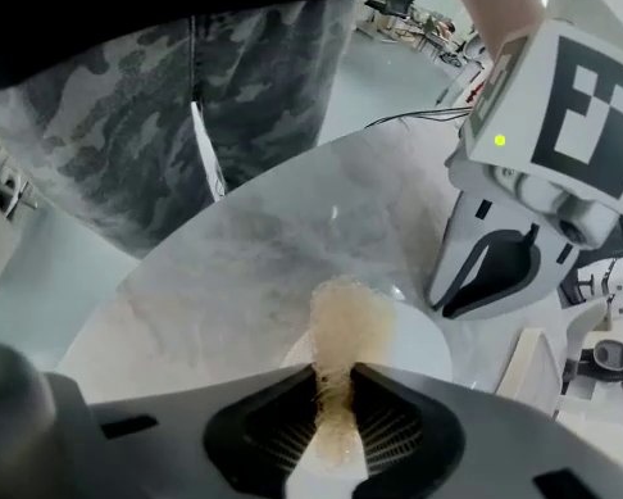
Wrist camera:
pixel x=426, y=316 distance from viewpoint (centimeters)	14.5
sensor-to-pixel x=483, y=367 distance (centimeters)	15.1
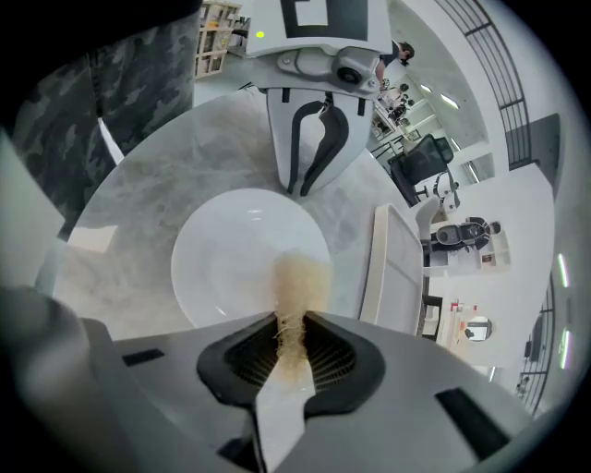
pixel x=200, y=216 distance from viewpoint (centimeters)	10.8
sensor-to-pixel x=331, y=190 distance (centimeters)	20.6
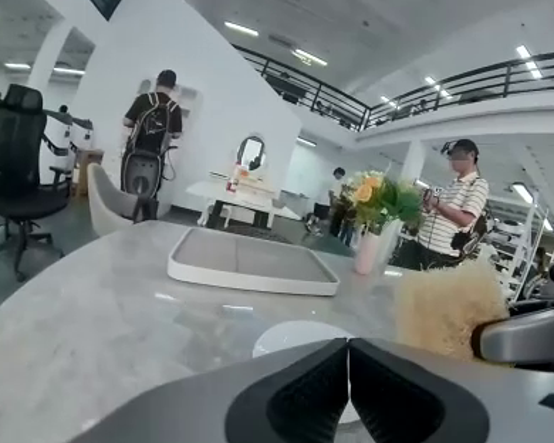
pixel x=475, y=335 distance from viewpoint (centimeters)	8.1
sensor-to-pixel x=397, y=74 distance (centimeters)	358.5
